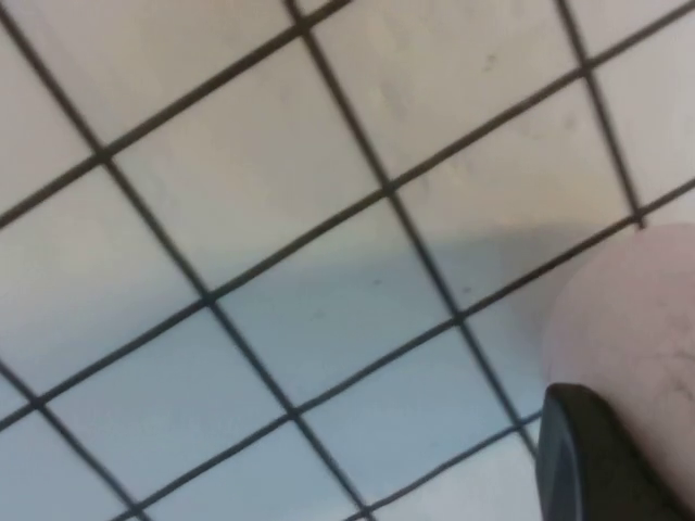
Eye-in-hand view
Operator: I want to know how far the surface at (406, 225) is from the camera.
A. 85mm
B. 162mm
Robot: B
Operator: Tell me how far into the scene the surface at (211, 376) sits, measured from the camera.
A. 109mm
B. 174mm
Robot: B
Operator: Need depth of the surface at (4, 181) from the camera.
A. 248mm
B. 151mm
C. 670mm
D. 408mm
Robot: B
Operator: Let me know the depth of the surface at (325, 441).
A. 302mm
B. 181mm
Robot: B
Operator: Next, the distance between the surface at (25, 169) and the surface at (467, 94).
A. 218mm
B. 102mm
C. 48mm
D. 467mm
Robot: B
Operator: From this vantage point, how far off is the surface at (168, 143)?
A. 88mm
B. 51mm
C. 153mm
Robot: C
Operator: From the camera, how far is the surface at (25, 169)?
A. 212mm
B. 150mm
Robot: B
Operator: Along the viewing direction, how far away is the surface at (467, 94)?
A. 81mm
B. 154mm
Robot: B
